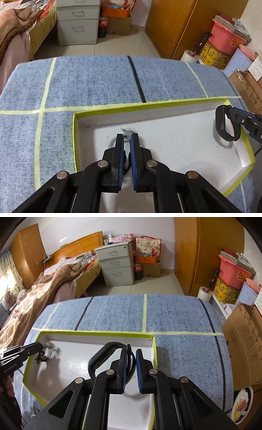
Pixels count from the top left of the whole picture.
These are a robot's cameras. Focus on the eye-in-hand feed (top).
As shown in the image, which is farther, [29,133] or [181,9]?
[181,9]

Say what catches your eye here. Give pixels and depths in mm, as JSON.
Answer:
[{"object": "blue checked cloth", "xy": [90, 84], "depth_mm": 205}, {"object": "white tray", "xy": [171, 149], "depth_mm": 170}]

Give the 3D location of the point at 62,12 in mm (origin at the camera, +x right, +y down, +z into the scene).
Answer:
(-566, -778, 783)

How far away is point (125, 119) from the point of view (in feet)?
0.562

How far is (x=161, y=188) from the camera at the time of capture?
2.12 inches

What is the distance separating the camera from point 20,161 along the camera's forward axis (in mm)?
111

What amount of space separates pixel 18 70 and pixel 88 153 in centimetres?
21.7

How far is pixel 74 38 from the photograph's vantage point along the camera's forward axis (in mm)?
1040

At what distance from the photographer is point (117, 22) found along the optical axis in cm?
121.2

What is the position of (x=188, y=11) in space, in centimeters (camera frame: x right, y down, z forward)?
(42.0, -67.3, 69.8)

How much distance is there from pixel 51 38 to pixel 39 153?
138.7 centimetres

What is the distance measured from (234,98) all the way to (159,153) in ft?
0.949

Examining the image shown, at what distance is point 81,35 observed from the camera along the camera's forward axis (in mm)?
1040

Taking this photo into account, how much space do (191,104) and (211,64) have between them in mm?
952

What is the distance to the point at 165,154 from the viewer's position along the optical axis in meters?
0.164

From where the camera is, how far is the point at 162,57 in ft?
3.998

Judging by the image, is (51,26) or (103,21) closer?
(51,26)

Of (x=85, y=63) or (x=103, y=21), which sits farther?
(x=103, y=21)
